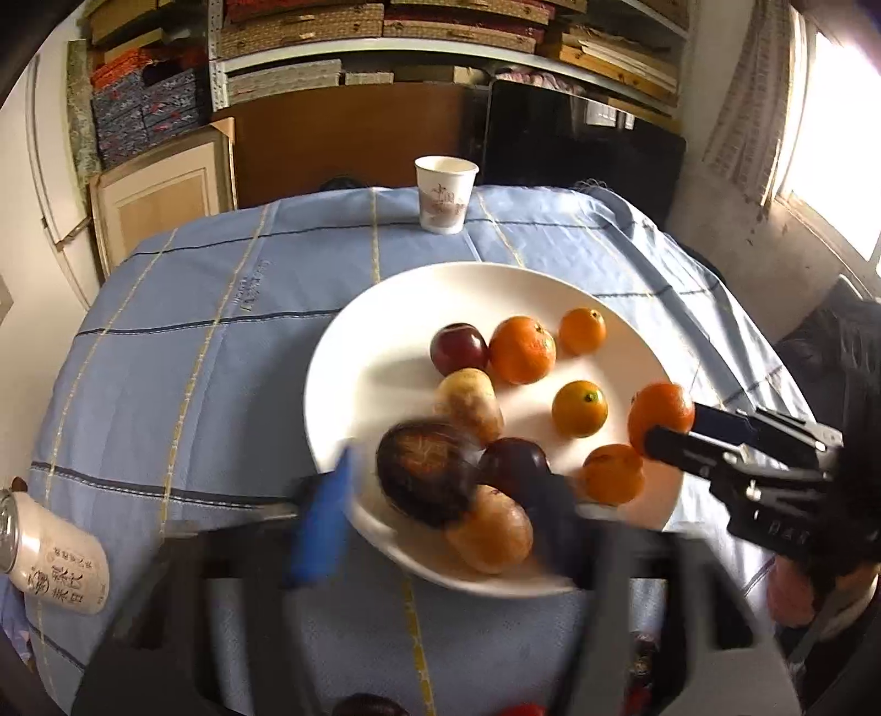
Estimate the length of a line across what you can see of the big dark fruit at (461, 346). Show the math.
True size ≈ 3.6 cm
Opposite edges: (430, 352), (485, 343)
Size in pixels = sqrt((485 - 430)^2 + (352 - 343)^2) = 56 px
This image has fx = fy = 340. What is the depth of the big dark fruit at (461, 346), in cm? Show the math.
Distance = focal length * true size / size in pixels = 340 * 3.6 / 56 = 21.9 cm
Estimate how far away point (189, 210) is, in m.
0.845
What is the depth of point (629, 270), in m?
0.386
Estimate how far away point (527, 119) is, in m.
0.902
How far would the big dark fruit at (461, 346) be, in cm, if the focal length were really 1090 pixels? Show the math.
Distance = focal length * true size / size in pixels = 1090 * 3.6 / 56 = 70.1 cm
